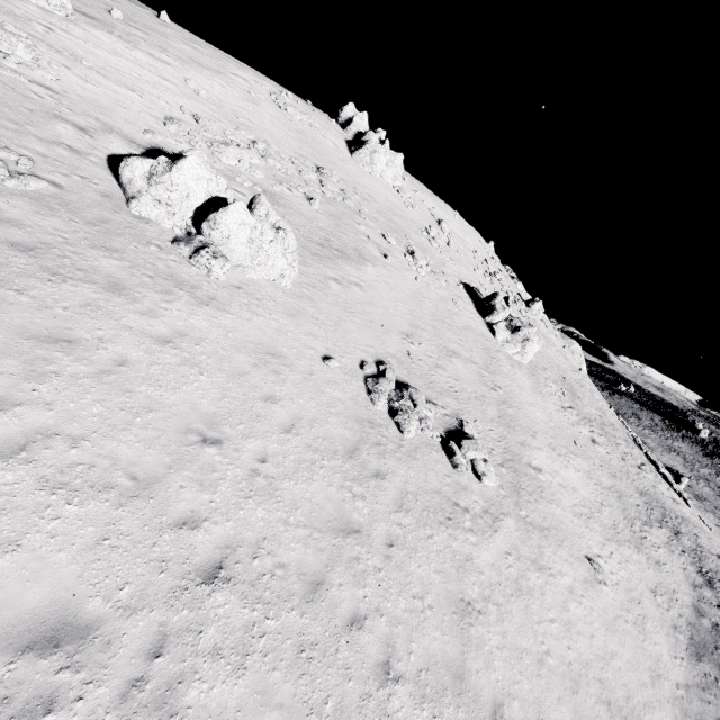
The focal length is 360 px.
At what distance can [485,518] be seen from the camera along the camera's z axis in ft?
43.6

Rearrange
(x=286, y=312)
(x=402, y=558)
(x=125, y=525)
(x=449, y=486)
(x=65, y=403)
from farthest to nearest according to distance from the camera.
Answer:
(x=286, y=312) → (x=449, y=486) → (x=402, y=558) → (x=65, y=403) → (x=125, y=525)

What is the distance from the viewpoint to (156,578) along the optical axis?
632cm

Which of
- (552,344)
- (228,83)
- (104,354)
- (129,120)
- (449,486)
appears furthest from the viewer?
(552,344)

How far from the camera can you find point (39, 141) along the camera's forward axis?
12.6 metres

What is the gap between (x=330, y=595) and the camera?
7.90m

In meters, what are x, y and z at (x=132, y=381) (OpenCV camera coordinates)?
(-5.41, 0.52, 8.55)

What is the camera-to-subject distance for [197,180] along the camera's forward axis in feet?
43.8

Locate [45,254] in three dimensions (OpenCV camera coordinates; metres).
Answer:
(-8.41, -2.81, 9.63)

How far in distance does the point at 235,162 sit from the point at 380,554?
817 inches

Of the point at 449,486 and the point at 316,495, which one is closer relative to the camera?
the point at 316,495

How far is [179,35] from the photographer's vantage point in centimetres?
2848

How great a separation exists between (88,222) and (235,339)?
5826 mm

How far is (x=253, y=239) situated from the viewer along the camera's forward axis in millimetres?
13656

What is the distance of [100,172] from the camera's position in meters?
13.3

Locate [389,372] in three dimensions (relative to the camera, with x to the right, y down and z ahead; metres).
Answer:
(1.29, 0.56, 15.55)

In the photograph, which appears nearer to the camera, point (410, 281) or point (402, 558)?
point (402, 558)

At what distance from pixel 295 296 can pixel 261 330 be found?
3.31 metres

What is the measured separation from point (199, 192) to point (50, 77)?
9.38 m

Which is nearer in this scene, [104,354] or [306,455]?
[104,354]

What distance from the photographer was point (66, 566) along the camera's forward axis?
18.9 ft

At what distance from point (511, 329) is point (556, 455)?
1226 centimetres

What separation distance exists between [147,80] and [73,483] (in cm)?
2440
